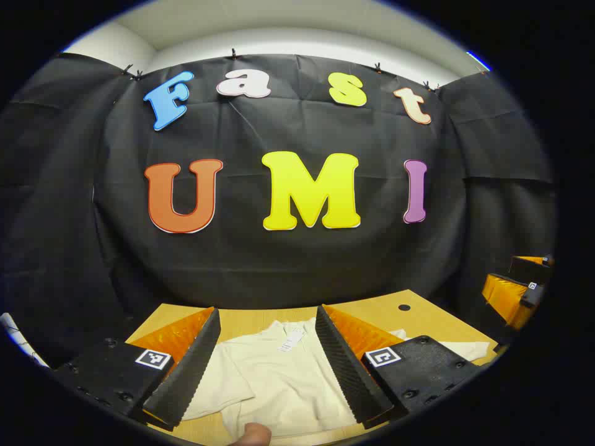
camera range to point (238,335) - 0.484 meters
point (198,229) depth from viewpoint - 0.614 meters
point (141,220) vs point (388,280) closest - point (141,220)
